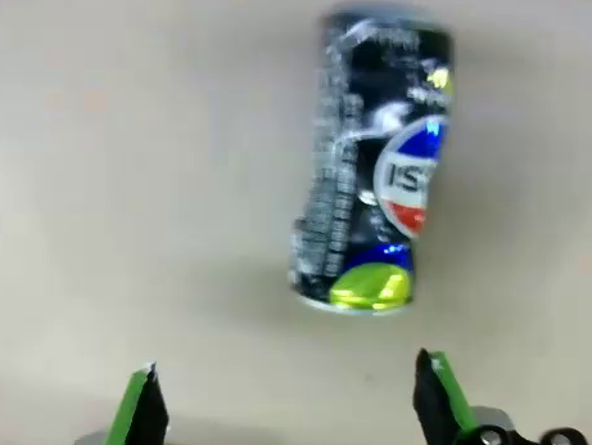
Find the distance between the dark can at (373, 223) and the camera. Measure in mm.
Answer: 168
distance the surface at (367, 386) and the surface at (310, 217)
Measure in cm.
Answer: 10
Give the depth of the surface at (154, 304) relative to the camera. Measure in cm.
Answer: 24
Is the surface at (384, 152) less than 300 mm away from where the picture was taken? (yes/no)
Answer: Yes
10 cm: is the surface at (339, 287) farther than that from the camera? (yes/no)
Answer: Yes
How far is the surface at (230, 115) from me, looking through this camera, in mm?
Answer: 215
